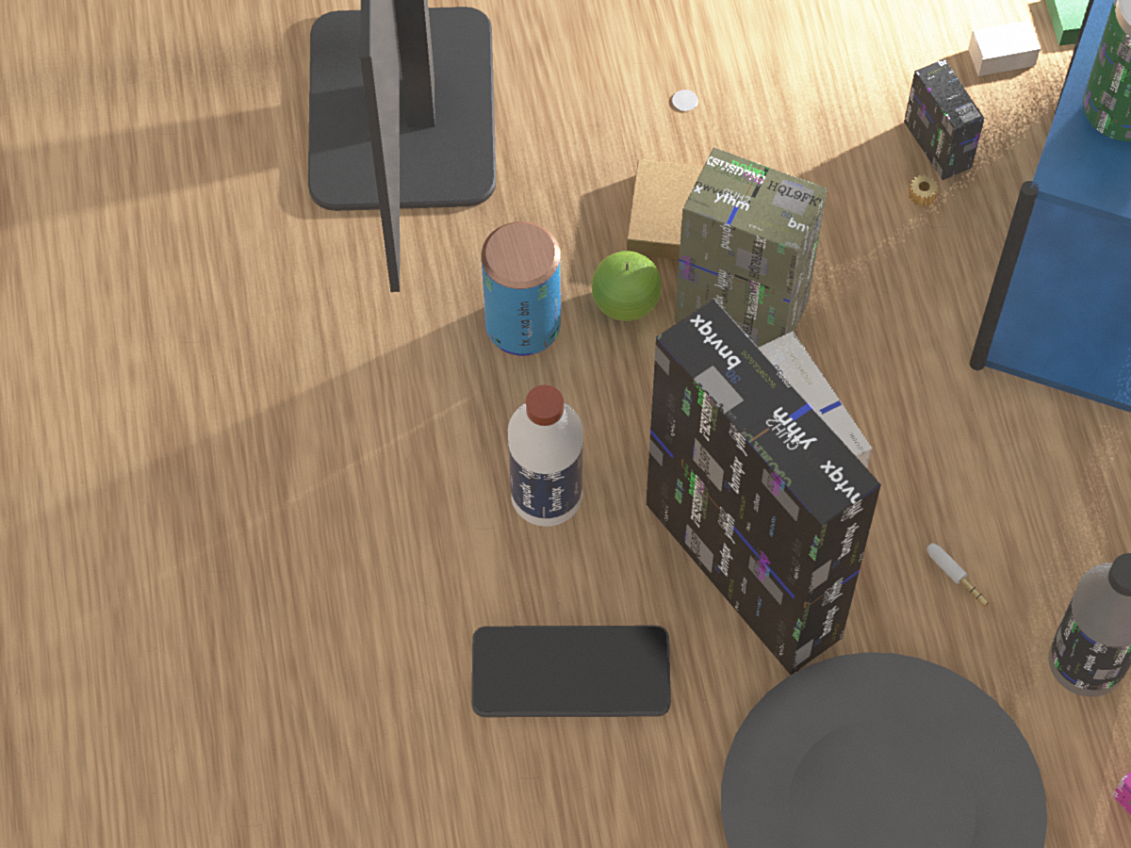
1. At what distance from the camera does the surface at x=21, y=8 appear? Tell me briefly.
The camera is 2.29 m from the surface at x=21, y=8.
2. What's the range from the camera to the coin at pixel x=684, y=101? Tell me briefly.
The depth is 2.24 m.
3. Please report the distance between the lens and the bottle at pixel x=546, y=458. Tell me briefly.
The bottle at pixel x=546, y=458 sits about 1.93 m away.
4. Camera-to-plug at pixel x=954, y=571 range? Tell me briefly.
Roughly 2.01 m.
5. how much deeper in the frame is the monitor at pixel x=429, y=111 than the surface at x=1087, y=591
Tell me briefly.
The monitor at pixel x=429, y=111 is 0.33 m farther back.
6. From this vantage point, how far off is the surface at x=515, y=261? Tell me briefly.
Approximately 2.02 m.
